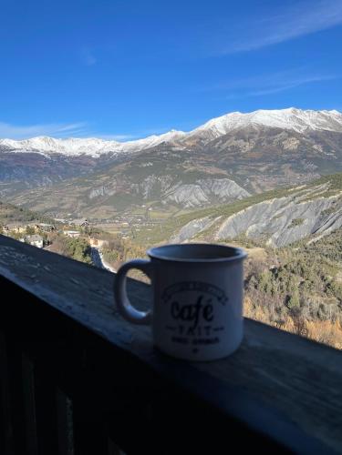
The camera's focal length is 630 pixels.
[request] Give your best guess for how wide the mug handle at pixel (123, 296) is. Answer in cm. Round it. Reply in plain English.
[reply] The estimated width of the mug handle at pixel (123, 296) is 4 cm.
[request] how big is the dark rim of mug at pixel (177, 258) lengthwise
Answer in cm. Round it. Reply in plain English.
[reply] The estimated length of the dark rim of mug at pixel (177, 258) is 9 cm.
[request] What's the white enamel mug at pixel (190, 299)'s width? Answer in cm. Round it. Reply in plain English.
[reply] To fit around the white enamel mug at pixel (190, 299), the fingers should spread 11 cm.
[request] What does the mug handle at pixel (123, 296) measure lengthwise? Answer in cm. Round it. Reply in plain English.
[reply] Taking its longest dimension, the mug handle at pixel (123, 296) measures about 6 cm.
